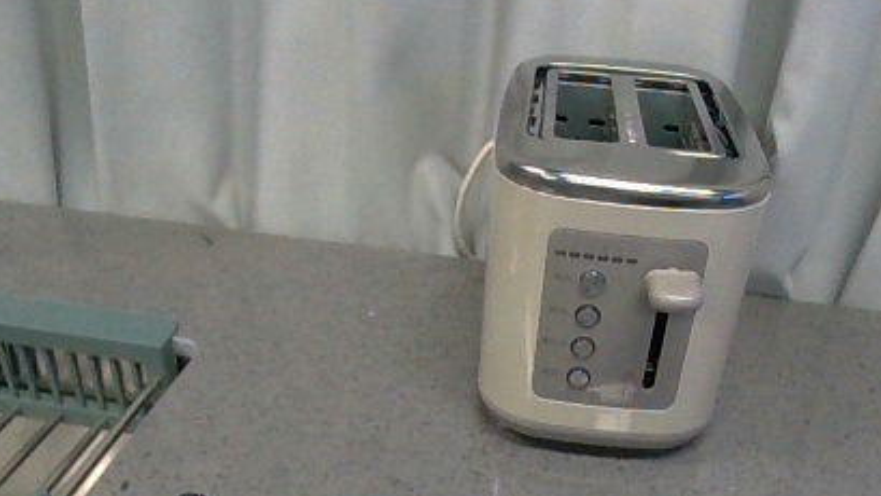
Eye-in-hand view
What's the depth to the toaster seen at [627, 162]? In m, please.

0.450 m

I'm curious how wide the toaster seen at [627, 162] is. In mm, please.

144 mm

